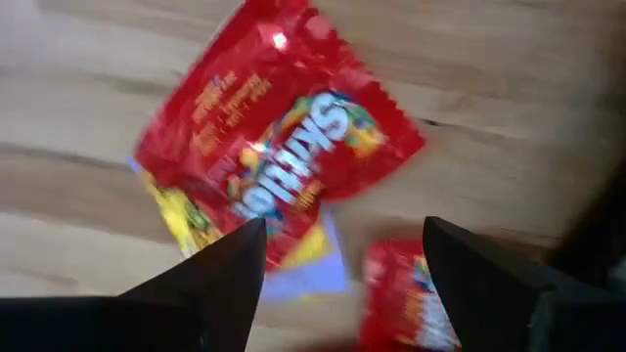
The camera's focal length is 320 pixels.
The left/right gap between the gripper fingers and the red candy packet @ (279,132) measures twenty-five millimetres to the left.
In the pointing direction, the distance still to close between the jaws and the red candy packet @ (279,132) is fourteen millimetres.
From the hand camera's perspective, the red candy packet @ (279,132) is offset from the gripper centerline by thirty-one millimetres up.
